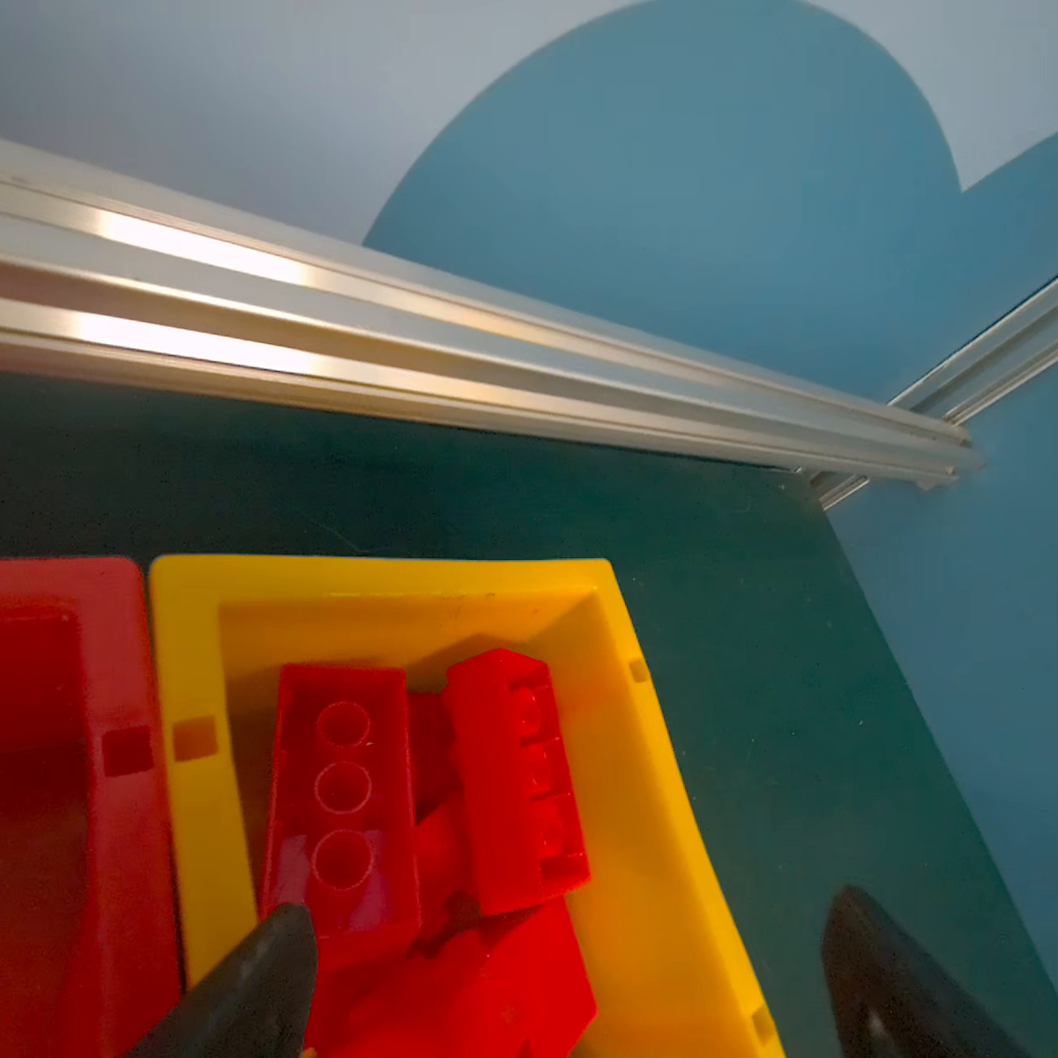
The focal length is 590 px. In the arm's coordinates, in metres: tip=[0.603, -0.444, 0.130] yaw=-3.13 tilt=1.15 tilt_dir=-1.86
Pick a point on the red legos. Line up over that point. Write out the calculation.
Red legos: pixel (341, 798)
Spot straight below the gripper: (418, 946)
Gap right in the picture ≈ -0.023 m
Gap up in the picture ≈ 0.027 m
Picture right, in the arm's axes = (cos(yaw), sin(yaw)) = (cos(-3.13), sin(-3.13)) = (-1.000, -0.012)
Picture up, in the arm's axes = (-sin(yaw), cos(yaw)) = (0.012, -1.000)
Move = gap right × picture right + gap up × picture up = -0.023 × (-1.000, -0.012) + 0.027 × (0.012, -1.000) = (0.023, -0.027) m
Goal = tip + move = (0.603, -0.444) + (0.023, -0.027) = (0.626, -0.471) m
Length of the move = √(0.023² + (-0.027)²) = 0.035 m
Lined up to begin with (within 0.02 m)? 0.035 ≥ 0.02, so no
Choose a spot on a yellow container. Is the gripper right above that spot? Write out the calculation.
Yellow container: pixel (370, 578)
Spot straight below the gripper: (418, 946)
Gap right in the picture ≈ -0.031 m
Gap up in the picture ≈ 0.067 m
Picture right, in the arm's axes = (cos(yaw), sin(yaw)) = (cos(-3.13), sin(-3.13)) = (-1.000, -0.012)
Picture up, in the arm's axes = (-sin(yaw), cos(yaw)) = (0.012, -1.000)
Move = gap right × picture right + gap up × picture up = -0.031 × (-1.000, -0.012) + 0.067 × (0.012, -1.000) = (0.032, -0.067) m
Goal = tip + move = (0.603, -0.444) + (0.032, -0.067) = (0.635, -0.511) m
Length of the move = √(0.032² + (-0.067)²) = 0.074 m
Lined up (within 0.02 m)? 0.074 ≥ 0.02, so no
